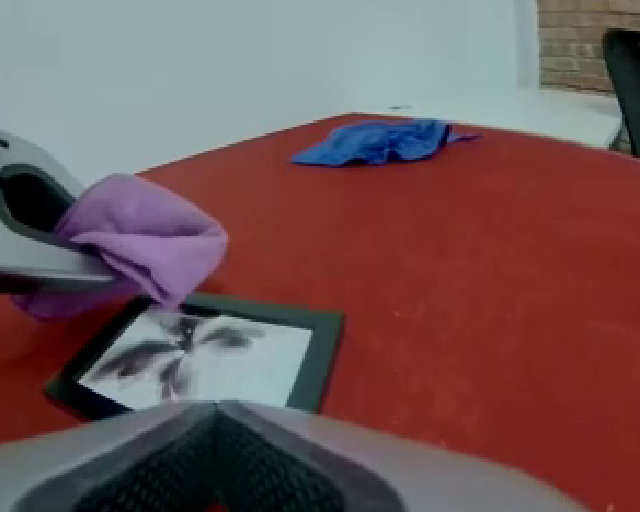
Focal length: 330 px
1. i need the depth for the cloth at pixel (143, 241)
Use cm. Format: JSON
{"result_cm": 17.3}
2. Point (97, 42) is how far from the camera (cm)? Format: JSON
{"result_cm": 46.1}
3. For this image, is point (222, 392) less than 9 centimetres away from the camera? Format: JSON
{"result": false}
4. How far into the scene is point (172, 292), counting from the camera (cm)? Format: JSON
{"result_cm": 17.5}
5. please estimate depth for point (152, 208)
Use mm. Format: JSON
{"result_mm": 179}
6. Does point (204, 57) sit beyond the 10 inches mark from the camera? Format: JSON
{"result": true}
